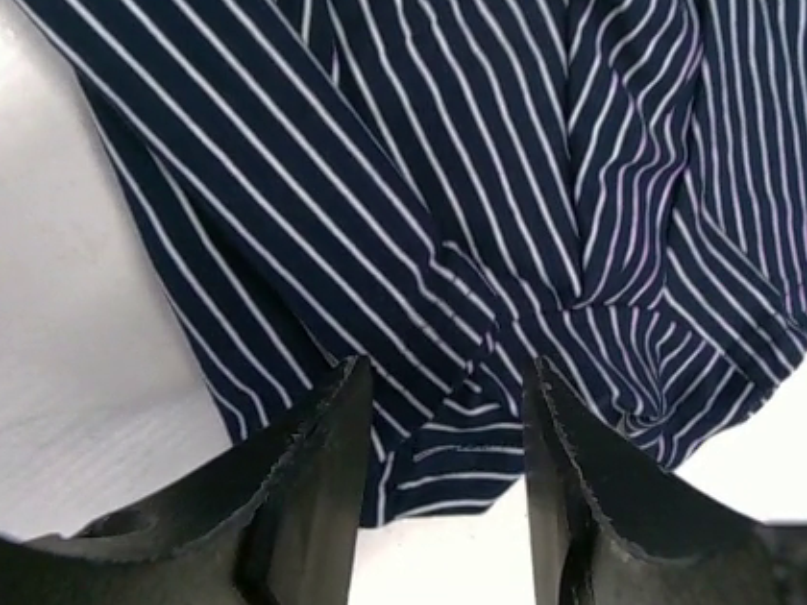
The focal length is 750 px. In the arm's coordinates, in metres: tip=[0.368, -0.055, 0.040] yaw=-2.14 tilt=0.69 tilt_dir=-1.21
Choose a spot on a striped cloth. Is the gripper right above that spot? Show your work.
Striped cloth: at (604, 73)
Going straight down, the gripper lands at: (409, 326)
Gap right in the image ≈ 0.052 m
Gap up in the image ≈ 0.052 m
Image right, in the arm's axes = (cos(yaw), sin(yaw)) = (cos(-2.14), sin(-2.14)) = (-0.539, -0.842)
Image up, in the arm's axes = (-sin(yaw), cos(yaw)) = (0.842, -0.539)
Move = gap right * image right + gap up * image up = 0.052 * (-0.539, -0.842) + 0.052 * (0.842, -0.539) = (0.016, -0.072) m
New position = tip + move = (0.368, -0.055) + (0.016, -0.072) = (0.384, -0.127) m
Distance to move = sqrt(0.016^2 + (-0.072)^2) = 0.074 m
Lined up (within 0.02 m)? 0.074 >= 0.02, so no
